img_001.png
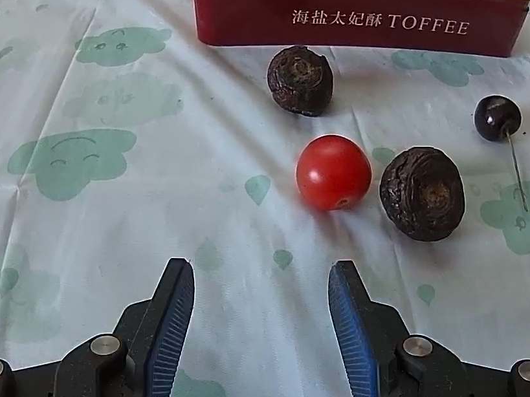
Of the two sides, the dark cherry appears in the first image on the right.
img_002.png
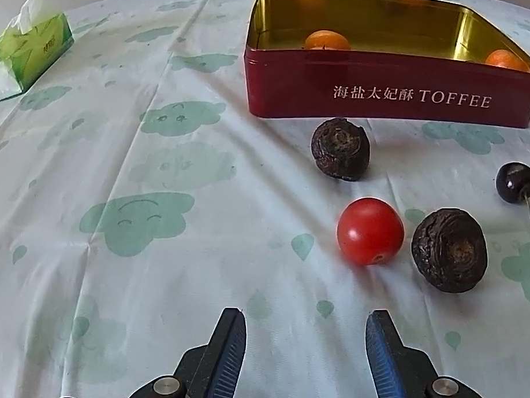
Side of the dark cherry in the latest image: right.
